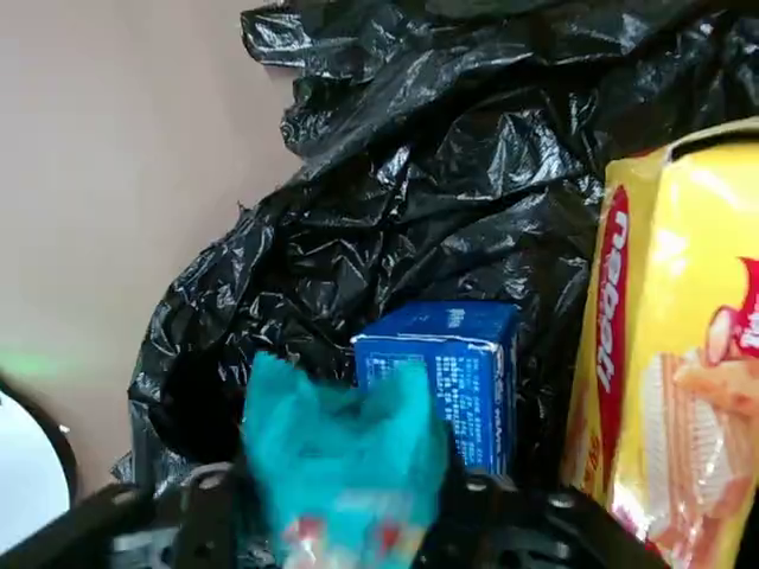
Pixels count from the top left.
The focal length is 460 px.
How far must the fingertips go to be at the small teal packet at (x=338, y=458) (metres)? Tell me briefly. Measured at the fingertips, my distance to the small teal packet at (x=338, y=458) is 0.041 metres.
